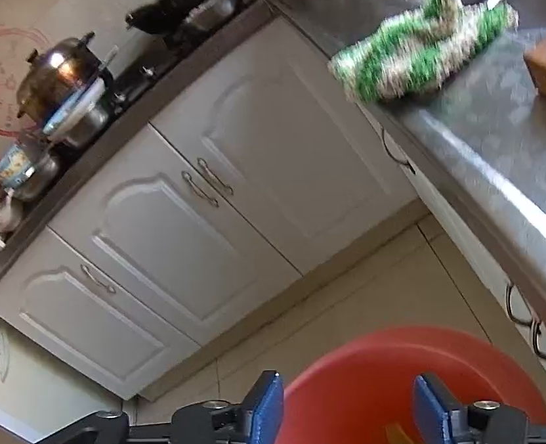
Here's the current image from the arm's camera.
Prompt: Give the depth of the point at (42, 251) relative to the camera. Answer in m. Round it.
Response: About 1.22 m.

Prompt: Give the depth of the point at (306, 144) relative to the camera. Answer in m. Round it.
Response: About 1.12 m.

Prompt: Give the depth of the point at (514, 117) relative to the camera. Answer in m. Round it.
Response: About 0.21 m.

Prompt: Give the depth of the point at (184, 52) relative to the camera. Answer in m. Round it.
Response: About 1.03 m.

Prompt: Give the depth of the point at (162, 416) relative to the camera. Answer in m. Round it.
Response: About 1.47 m.

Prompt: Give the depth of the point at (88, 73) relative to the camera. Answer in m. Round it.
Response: About 1.23 m.

